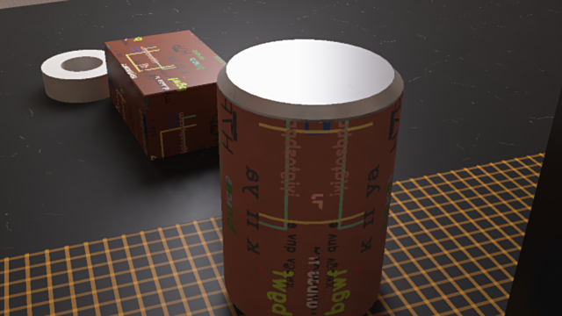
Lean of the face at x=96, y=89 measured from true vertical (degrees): 0
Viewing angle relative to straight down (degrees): 60
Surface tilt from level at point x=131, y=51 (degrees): 0
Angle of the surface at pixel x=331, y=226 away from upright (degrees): 0
